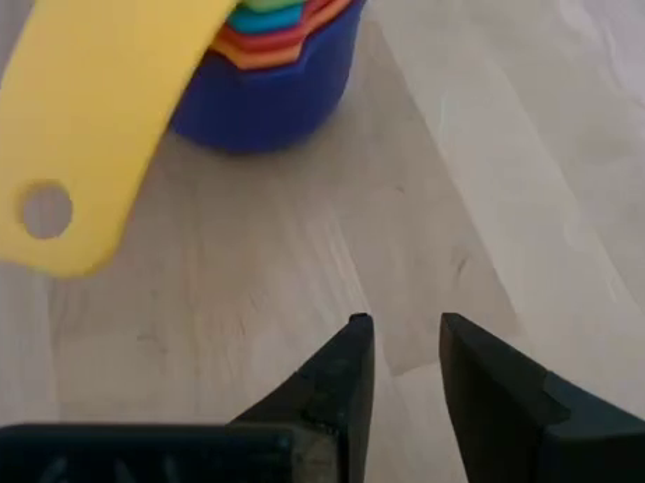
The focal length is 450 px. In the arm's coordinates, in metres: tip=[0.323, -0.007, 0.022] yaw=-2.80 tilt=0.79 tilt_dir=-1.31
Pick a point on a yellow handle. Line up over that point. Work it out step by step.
Yellow handle: pixel (105, 57)
Where the gripper would land: (386, 357)
Gap right in the picture ≈ -0.064 m
Gap up in the picture ≈ 0.042 m
Picture right, in the arm's axes = (cos(yaw), sin(yaw)) = (cos(-2.80), sin(-2.80)) = (-0.942, -0.335)
Picture up, in the arm's axes = (-sin(yaw), cos(yaw)) = (0.335, -0.942)
Move = gap right × picture right + gap up × picture up = -0.064 × (-0.942, -0.335) + 0.042 × (0.335, -0.942) = (0.074, -0.018) m
Target = tip + move = (0.323, -0.007) + (0.074, -0.018) = (0.397, -0.025) m
Distance to move = √(0.074² + (-0.018)²) = 0.076 m
Lined up before moving (within 0.02 m)? 0.076 ≥ 0.02, so no
